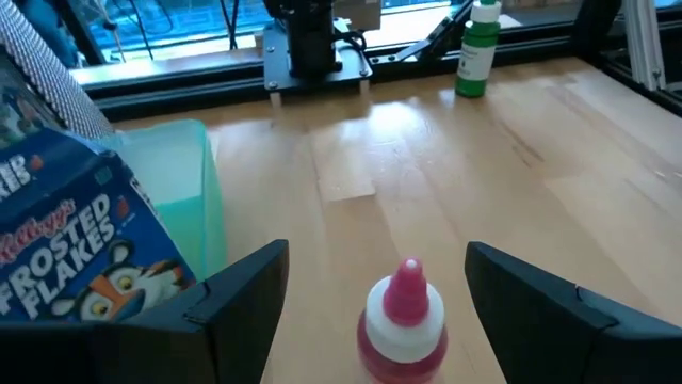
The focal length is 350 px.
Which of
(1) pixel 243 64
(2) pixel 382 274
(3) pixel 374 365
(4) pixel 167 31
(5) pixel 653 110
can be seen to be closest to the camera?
(3) pixel 374 365

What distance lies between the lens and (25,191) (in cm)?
12.7

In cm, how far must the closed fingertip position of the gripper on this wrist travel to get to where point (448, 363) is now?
12.3

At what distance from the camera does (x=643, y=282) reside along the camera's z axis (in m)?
0.222

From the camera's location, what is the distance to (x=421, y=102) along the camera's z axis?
0.397 meters

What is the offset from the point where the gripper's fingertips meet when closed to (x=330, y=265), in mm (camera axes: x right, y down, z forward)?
(-20, 30, 136)

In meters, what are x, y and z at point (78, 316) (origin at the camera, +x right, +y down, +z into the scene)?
(-0.119, 0.054, 0.153)

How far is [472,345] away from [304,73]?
33.6 centimetres

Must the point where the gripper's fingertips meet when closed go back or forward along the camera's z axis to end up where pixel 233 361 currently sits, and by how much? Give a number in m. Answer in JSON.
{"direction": "back", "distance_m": 0.041}

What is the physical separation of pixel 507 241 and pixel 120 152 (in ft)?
0.994

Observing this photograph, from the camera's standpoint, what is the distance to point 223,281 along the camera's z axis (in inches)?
2.95

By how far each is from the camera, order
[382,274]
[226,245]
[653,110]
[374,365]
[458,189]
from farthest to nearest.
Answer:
[653,110] → [458,189] → [226,245] → [382,274] → [374,365]

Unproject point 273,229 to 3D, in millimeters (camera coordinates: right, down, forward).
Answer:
(-56, 27, 273)

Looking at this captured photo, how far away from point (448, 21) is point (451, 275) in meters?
0.315

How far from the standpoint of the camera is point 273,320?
9.1cm

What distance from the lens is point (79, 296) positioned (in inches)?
5.97

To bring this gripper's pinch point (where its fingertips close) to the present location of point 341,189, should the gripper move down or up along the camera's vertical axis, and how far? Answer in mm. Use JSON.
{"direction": "up", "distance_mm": 24}

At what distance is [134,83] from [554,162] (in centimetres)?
48.5

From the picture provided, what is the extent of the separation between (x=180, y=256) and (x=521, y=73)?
44.3cm

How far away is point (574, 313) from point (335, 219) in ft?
0.721

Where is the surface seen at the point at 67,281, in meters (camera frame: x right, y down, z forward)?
(-0.118, 0.037, 0.146)

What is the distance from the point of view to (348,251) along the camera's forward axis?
25.4 cm

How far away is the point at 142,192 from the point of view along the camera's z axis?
0.169 m

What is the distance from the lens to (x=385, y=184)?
0.303 meters

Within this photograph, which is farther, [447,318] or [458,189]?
[458,189]

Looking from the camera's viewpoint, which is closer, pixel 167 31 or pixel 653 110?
pixel 653 110

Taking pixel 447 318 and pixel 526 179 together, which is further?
pixel 526 179
